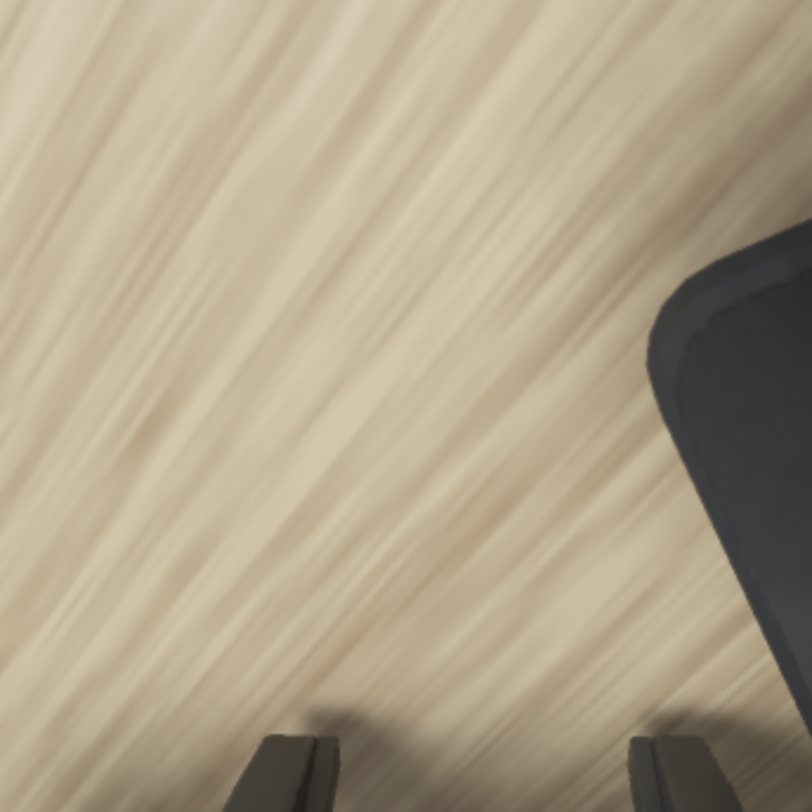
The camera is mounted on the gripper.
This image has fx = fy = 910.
1. What depth does the camera see the spot at (515, 706) at?
4 inches.
2. Which way and how far, on each of its three axes, should the hand travel to reach the spot at (357, 230)?
About 0 inches to the left, 2 inches up and 0 inches forward.
